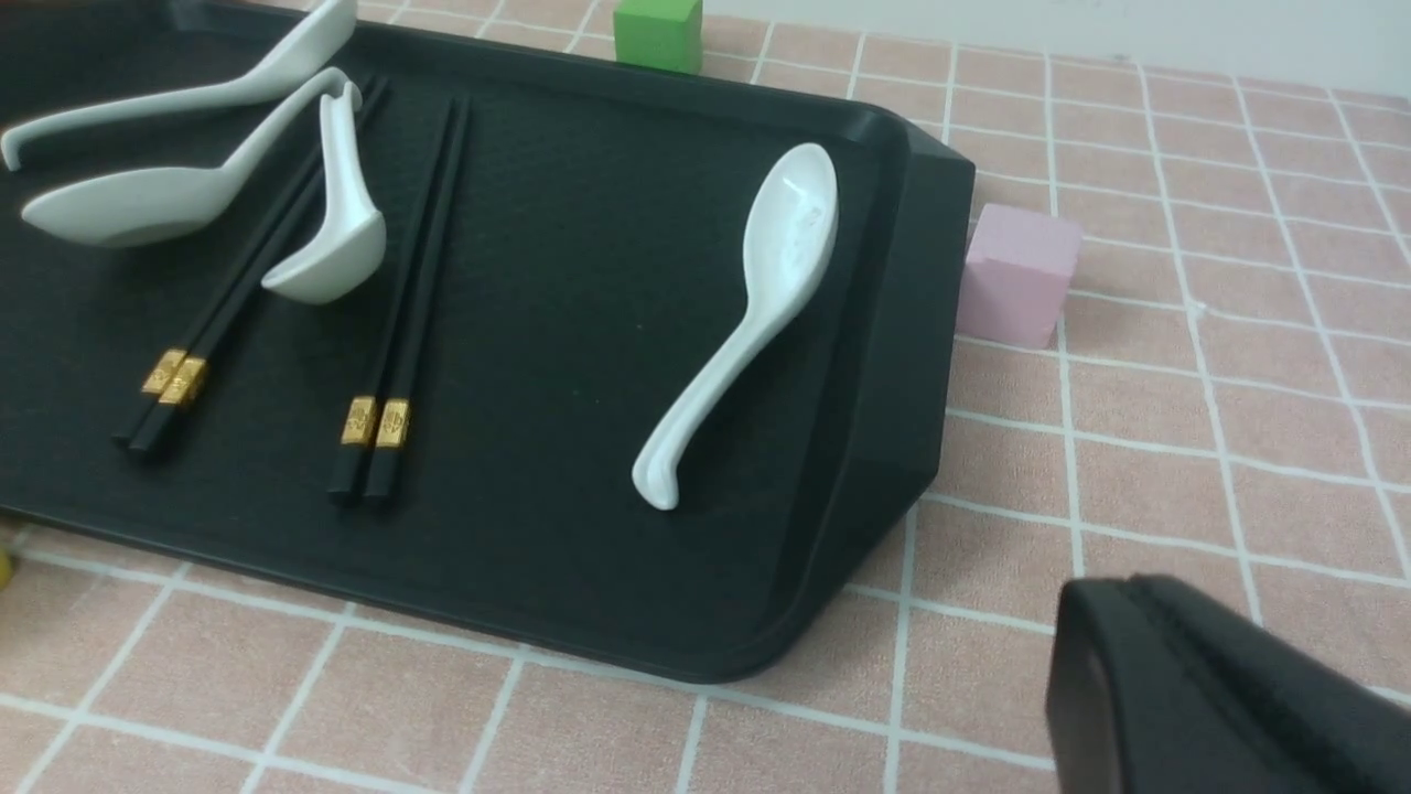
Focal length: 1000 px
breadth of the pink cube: 36 mm
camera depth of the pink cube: 349 mm
